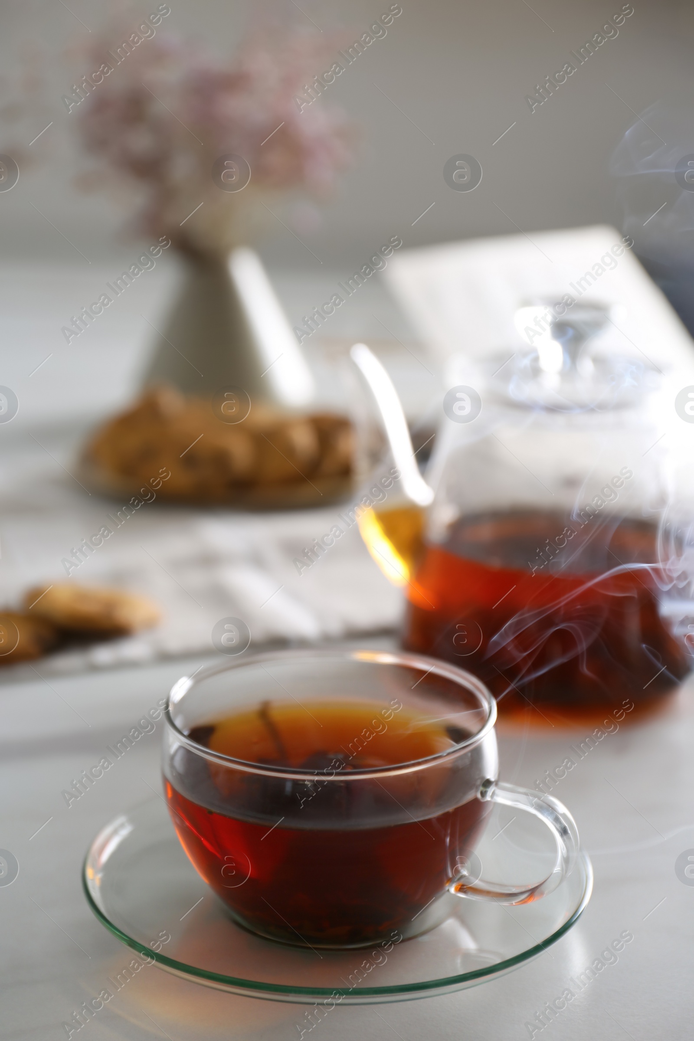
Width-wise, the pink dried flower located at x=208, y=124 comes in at 15.9 cm.
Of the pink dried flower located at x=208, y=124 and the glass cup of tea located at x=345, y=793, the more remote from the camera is the pink dried flower.
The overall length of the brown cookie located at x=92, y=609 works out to 5.9 cm.
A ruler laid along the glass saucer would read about 14.1 cm.
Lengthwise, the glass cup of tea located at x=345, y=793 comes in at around 13.0 cm.
